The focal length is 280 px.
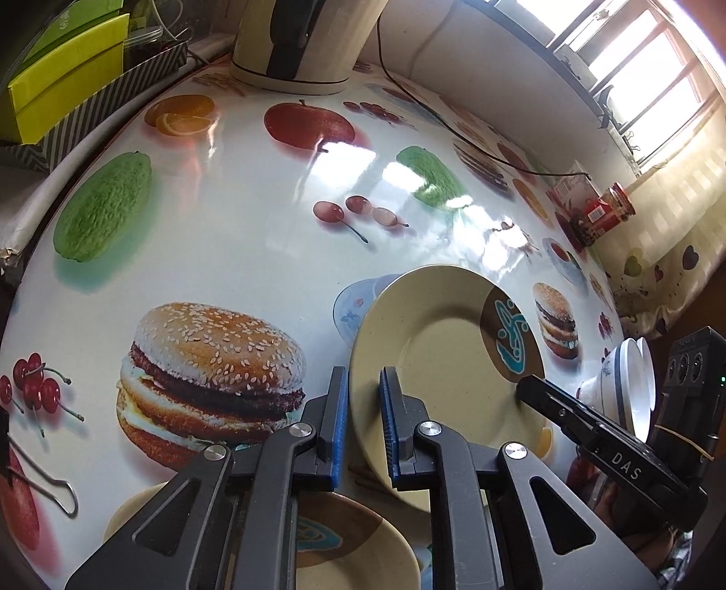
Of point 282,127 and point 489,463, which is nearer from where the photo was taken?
point 489,463

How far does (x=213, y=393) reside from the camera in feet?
0.36

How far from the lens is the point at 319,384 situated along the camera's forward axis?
13.1 cm

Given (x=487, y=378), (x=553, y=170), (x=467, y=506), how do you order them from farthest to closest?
(x=553, y=170) → (x=487, y=378) → (x=467, y=506)

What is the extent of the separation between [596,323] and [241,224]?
0.43 meters

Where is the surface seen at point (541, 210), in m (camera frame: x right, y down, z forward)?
(0.271, -0.143, 0.340)

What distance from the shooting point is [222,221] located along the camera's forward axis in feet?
0.46

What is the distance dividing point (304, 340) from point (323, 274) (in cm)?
4.0

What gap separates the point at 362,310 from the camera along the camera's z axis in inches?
6.10

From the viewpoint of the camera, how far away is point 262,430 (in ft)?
0.37

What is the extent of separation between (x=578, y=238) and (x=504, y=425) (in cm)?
42.3

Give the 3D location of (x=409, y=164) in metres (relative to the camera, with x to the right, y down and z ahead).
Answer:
(0.045, -0.130, 0.232)

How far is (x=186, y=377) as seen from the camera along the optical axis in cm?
10.7

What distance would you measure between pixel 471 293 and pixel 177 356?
6.69 inches

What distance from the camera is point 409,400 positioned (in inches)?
3.77

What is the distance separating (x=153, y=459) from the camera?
3.35 inches

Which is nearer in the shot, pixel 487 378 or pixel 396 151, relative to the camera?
pixel 487 378

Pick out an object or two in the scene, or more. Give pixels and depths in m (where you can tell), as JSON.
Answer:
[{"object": "beige plate", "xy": [435, 363], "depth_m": 0.148}, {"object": "binder clip", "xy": [45, 480]}, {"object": "fruit-print table", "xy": [236, 236], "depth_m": 0.141}]
